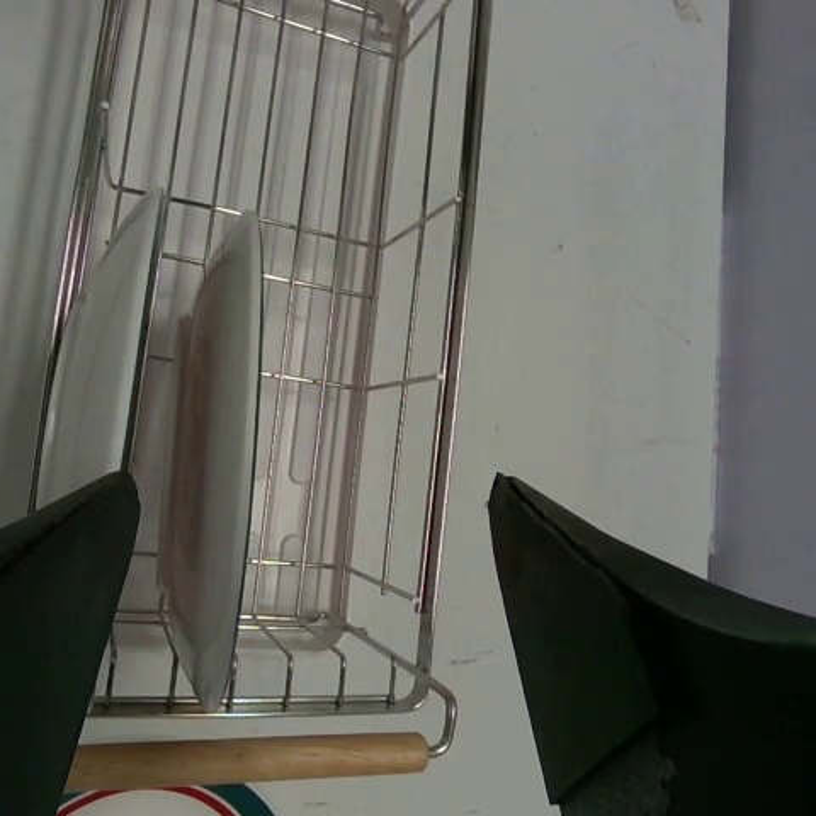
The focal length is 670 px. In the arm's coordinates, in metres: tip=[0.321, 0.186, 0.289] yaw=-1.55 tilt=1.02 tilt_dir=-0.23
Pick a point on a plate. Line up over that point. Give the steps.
Plate: pixel (206, 509)
Spot straight below the gripper: (263, 487)
Offset right in the image ≈ -0.013 m
Offset up in the image ≈ -0.006 m
Image right, in the arm's axes = (cos(yaw), sin(yaw)) = (cos(-1.55), sin(-1.55)) = (0.021, -1.000)
Image up, in the arm's axes = (-sin(yaw), cos(yaw)) = (1.000, 0.021)
Move = offset right × image right + offset up × image up = -0.013 × (0.021, -1.000) + (-0.006) × (1.000, 0.021) = (-0.006, 0.013) m
Goal = tip + move = (0.321, 0.186) + (-0.006, 0.013) = (0.315, 0.199) m
Distance to move = √((-0.006)² + 0.013²) = 0.014 m
Lined up before the move (within 0.02 m)? 0.014 < 0.02, so yes
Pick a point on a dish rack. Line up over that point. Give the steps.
Dish rack: pixel (327, 118)
Spot straight below the gripper: (263, 487)
Offset right in the image ≈ 0.099 m
Offset up in the image ≈ 0.242 m
Image right, in the arm's axes = (cos(yaw), sin(yaw)) = (cos(-1.55), sin(-1.55)) = (0.021, -1.000)
Image up, in the arm's axes = (-sin(yaw), cos(yaw)) = (1.000, 0.021)
Move = offset right × image right + offset up × image up = 0.099 × (0.021, -1.000) + 0.242 × (1.000, 0.021) = (0.244, -0.094) m
Goal = tip + move = (0.321, 0.186) + (0.244, -0.094) = (0.565, 0.092) m
Distance to move = √(0.244² + (-0.094)²) = 0.261 m
Lined up before the move (within 0.02 m)? 0.261 ≥ 0.02, so no
